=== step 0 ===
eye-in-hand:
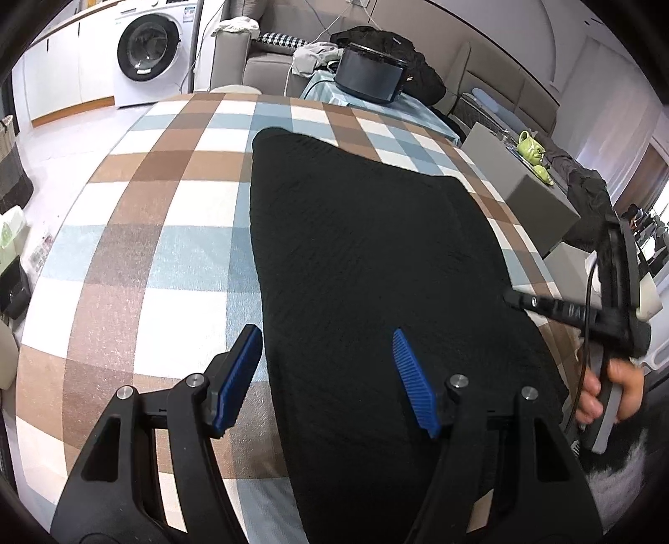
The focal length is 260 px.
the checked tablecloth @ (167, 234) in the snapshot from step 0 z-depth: 21 centimetres.
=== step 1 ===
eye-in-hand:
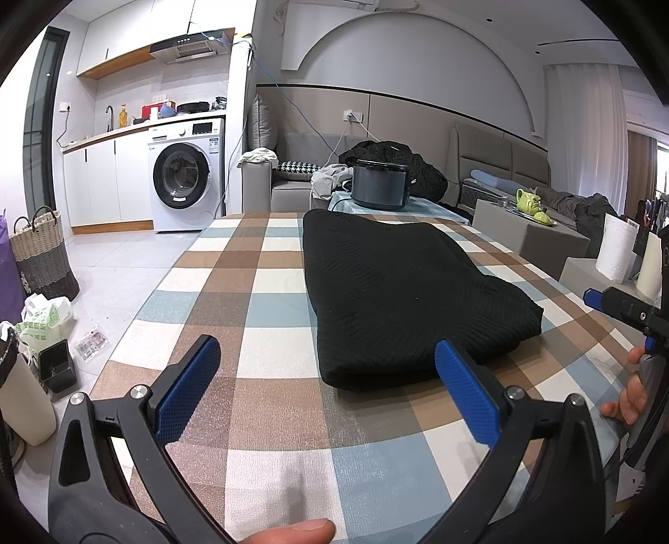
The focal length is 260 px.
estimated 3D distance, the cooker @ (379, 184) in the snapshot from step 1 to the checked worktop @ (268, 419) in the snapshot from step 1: 123 centimetres.
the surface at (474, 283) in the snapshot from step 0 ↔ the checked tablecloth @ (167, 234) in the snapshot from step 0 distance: 31 centimetres.
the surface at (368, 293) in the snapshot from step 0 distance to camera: 20 centimetres.
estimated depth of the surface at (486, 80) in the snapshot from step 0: 209 centimetres.
